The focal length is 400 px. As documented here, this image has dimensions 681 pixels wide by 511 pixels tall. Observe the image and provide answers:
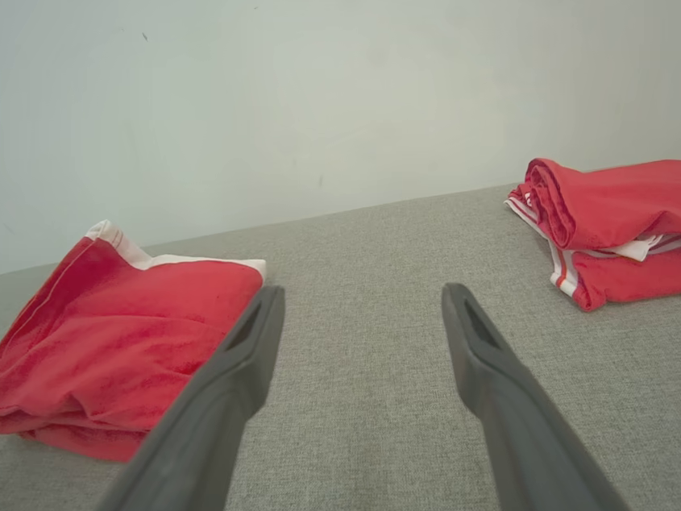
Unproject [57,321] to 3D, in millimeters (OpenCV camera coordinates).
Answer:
(-196, 46, 287)

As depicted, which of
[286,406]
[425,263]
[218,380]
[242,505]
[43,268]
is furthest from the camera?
[43,268]

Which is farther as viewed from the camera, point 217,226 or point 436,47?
point 217,226

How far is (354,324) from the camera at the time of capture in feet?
0.896

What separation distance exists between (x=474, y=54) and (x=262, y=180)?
14.35 inches

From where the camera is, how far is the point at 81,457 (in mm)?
228

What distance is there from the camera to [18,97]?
652 millimetres

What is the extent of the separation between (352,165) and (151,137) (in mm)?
315

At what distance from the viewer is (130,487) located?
0.194ft

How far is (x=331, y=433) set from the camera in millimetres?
205

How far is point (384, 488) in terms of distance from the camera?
0.567ft

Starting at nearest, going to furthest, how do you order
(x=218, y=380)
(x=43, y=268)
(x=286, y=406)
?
(x=218, y=380)
(x=286, y=406)
(x=43, y=268)

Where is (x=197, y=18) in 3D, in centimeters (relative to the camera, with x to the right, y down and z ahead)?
(-19.4, -32.1, 57.8)

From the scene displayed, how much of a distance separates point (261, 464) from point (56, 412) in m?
0.110

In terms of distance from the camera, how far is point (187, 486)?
6.0 centimetres

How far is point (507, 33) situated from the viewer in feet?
1.748

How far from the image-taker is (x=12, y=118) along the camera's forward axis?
66.6cm

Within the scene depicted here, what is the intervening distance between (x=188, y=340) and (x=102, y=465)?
80 mm

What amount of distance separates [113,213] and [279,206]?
11.31 inches

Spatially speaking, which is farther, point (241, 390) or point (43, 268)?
point (43, 268)

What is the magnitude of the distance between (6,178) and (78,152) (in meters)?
0.146

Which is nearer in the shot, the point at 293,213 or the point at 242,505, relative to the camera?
the point at 242,505

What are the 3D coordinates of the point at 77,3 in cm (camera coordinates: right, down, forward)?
(-36.1, -34.6, 58.9)
